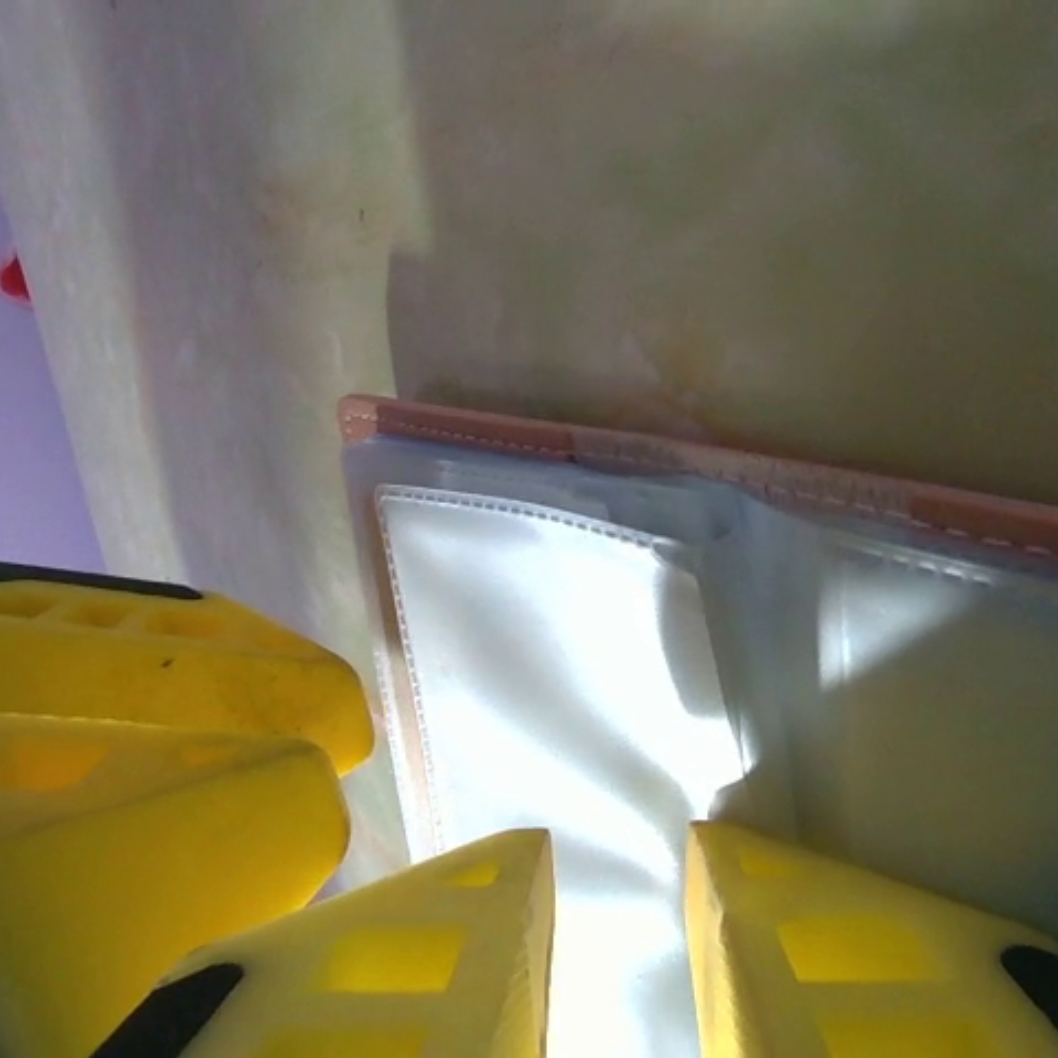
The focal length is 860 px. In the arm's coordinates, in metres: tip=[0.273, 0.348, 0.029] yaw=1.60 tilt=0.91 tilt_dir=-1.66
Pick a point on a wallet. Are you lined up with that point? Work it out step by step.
Wallet: pixel (1028, 710)
Going straight down, the gripper lands at: (670, 838)
Error right in the picture: about 0.035 m
Error up in the picture: about 0.030 m
Picture right, in the arm's axes = (cos(yaw), sin(yaw)) = (cos(1.60), sin(1.60)) = (-0.029, 1.000)
Picture up, in the arm's axes = (-sin(yaw), cos(yaw)) = (-1.000, -0.029)
Move = error right * picture right + error up * picture up = 0.035 * (-0.029, 1.000) + 0.030 * (-1.000, -0.029) = (-0.031, 0.034) m
New position = tip + move = (0.273, 0.348) + (-0.031, 0.034) = (0.242, 0.382) m
Distance to move = sqrt((-0.031)^2 + 0.034^2) = 0.046 m
Lined up (within 0.02 m)? 0.046 >= 0.02, so no
